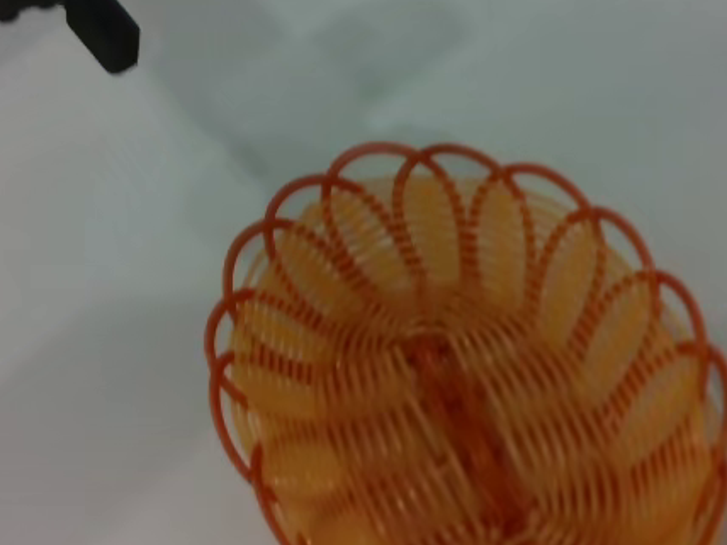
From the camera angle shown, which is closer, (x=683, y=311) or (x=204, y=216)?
(x=683, y=311)

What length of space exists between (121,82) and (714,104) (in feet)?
0.891

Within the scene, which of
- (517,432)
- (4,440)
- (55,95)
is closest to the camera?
(517,432)

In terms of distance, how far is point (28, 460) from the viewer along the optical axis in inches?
14.32

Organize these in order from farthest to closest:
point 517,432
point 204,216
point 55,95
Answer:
point 55,95, point 204,216, point 517,432

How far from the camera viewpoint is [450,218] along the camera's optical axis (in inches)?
13.82

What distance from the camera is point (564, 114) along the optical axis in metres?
0.442

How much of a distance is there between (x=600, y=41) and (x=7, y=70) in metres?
0.284

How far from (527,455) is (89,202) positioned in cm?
23.1

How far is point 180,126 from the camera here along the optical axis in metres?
0.471

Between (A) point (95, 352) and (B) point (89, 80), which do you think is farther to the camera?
(B) point (89, 80)

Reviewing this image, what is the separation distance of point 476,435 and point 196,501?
0.097 meters

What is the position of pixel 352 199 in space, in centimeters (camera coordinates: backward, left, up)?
(-35.3, 0.4, 2.5)

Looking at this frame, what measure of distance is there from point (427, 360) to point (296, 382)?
1.69 inches

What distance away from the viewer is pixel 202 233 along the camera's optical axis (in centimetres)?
42.5

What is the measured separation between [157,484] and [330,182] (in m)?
0.117

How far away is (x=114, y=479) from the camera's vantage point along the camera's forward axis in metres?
0.353

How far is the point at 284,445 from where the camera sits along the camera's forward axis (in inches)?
11.91

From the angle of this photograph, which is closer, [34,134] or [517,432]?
[517,432]

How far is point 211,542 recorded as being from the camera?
0.333 meters

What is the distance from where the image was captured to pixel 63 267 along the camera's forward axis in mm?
423

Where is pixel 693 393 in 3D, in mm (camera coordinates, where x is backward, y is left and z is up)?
(-284, -92, -34)

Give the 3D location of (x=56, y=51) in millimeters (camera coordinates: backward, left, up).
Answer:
(-519, 150, 108)
